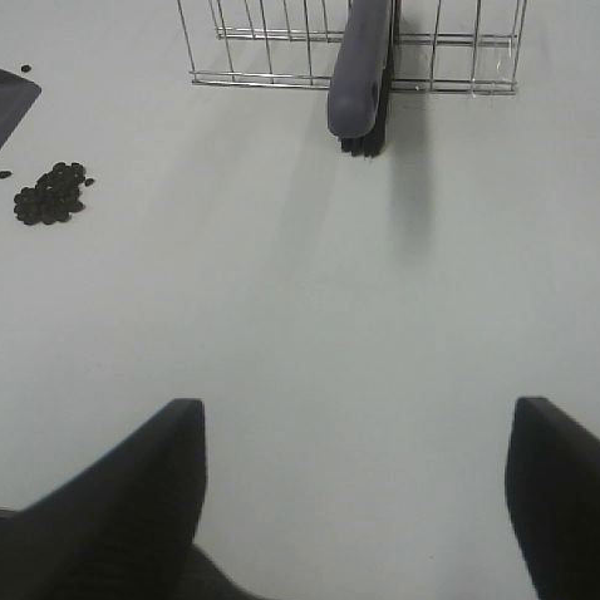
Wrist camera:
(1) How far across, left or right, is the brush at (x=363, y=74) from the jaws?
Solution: Maybe 1.0 centimetres to the right.
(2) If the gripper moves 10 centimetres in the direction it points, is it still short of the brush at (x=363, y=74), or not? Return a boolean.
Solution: True
